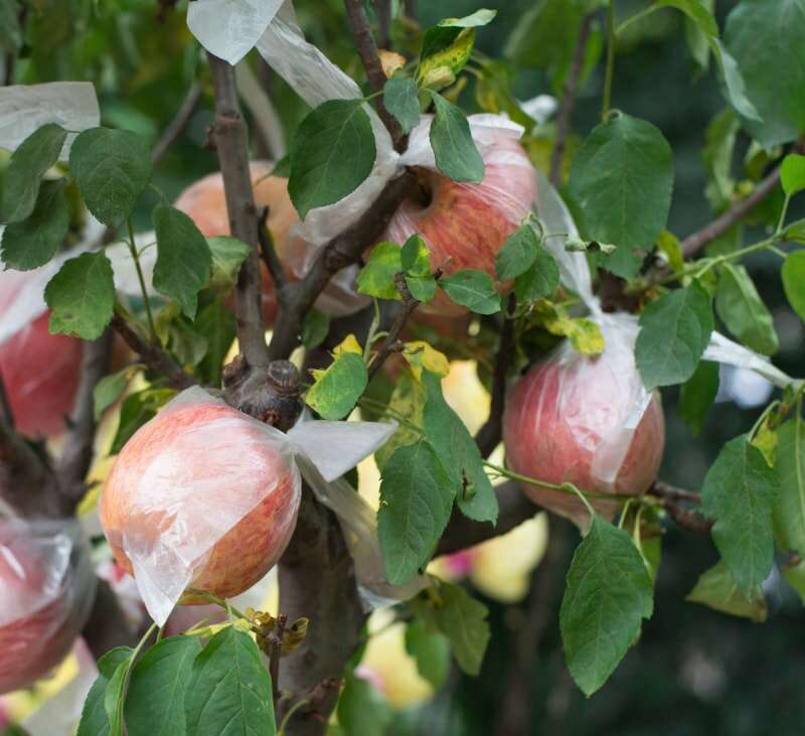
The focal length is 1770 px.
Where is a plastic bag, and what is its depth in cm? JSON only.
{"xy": [220, 495], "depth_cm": 71.1}
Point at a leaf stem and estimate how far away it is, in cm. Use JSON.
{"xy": [141, 281], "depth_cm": 77.9}
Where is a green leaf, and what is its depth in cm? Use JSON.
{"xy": [602, 603], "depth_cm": 73.9}
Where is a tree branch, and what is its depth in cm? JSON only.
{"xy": [240, 207], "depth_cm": 81.3}
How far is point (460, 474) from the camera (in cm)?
71.3
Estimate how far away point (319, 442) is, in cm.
75.0
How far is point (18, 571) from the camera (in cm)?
90.0
